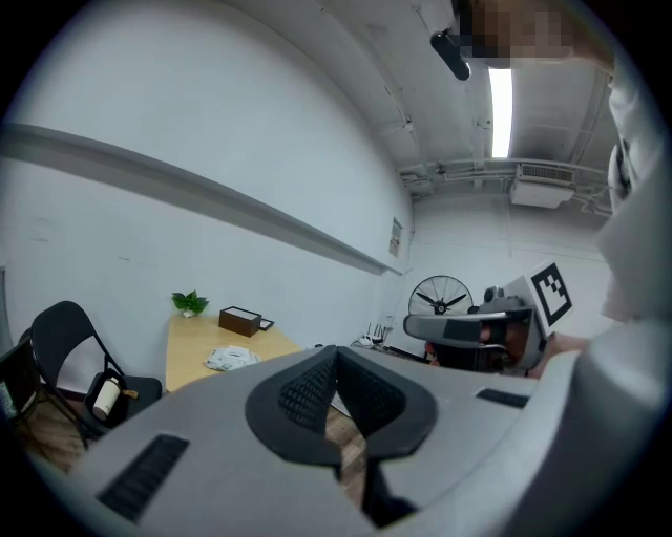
Q: Looking at this photo, what's the depth of the spot at (376, 235)? (in cm)
A: About 194cm.
Q: The plant at (190, 303) vs the fan at (439, 296): is the first one nearer the camera?
A: yes
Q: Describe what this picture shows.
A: A fisheye view over a gripper shows a white-walled room with a wooden table holding a plant and a brown box, a black chair, a fan, and part of a person beside another device with a black-and-white marker.
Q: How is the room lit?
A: By a bright ceiling strip light.
Q: Estimate the camera's range to the spot at (396, 336). (in cm)
A: Close to 262cm.
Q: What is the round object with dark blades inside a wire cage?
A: It is a large fan.
Q: Give the 3D distance separating the plant at (190, 303) and the fan at (439, 296). (in cm)
A: Close to 235cm.
